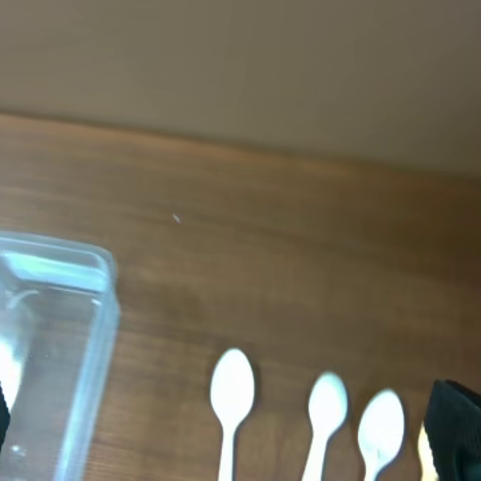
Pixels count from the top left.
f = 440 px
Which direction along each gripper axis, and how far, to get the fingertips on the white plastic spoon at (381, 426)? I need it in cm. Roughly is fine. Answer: Right: 14 centimeters, down: 23 centimeters and forward: 20 centimeters.
